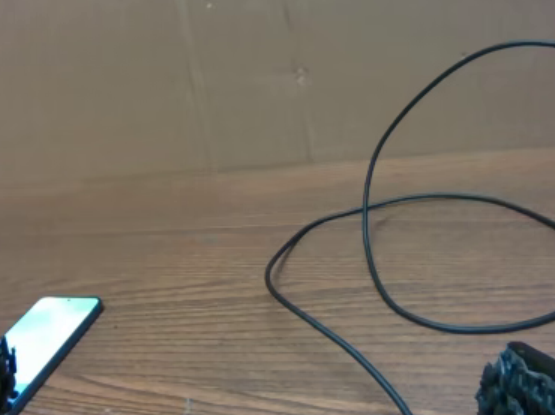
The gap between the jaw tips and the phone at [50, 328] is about 38.9 centimeters.
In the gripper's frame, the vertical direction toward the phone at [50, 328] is down.
